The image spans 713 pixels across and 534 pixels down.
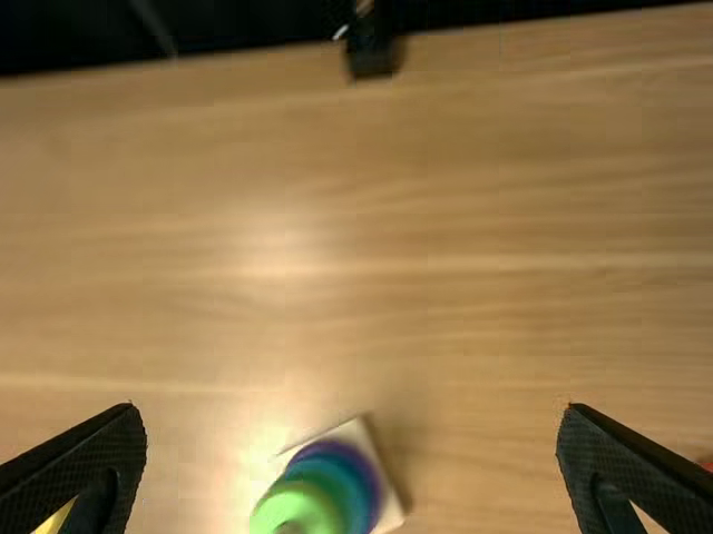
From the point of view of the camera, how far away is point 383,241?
1.277ft

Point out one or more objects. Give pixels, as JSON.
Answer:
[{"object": "green ring", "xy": [298, 514]}]

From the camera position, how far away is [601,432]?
3.06 inches

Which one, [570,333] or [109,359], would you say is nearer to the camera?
[570,333]

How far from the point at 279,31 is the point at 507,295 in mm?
368

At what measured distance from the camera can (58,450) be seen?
0.232 feet

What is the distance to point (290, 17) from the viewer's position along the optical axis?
0.46 metres

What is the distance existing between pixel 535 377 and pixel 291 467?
19.9 cm

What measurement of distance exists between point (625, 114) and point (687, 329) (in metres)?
0.19

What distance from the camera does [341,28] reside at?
0.42 metres

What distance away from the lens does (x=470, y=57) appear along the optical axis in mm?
410

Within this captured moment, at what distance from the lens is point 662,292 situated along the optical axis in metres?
0.34

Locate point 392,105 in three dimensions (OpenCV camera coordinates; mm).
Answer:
(42, -158, 416)

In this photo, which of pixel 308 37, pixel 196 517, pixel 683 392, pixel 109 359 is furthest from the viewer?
pixel 308 37

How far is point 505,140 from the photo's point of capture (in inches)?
15.22

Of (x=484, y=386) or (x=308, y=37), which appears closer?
(x=484, y=386)

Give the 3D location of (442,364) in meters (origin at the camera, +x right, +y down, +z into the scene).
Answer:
(0.077, 0.079, 0.357)

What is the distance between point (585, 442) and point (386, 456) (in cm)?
29.4
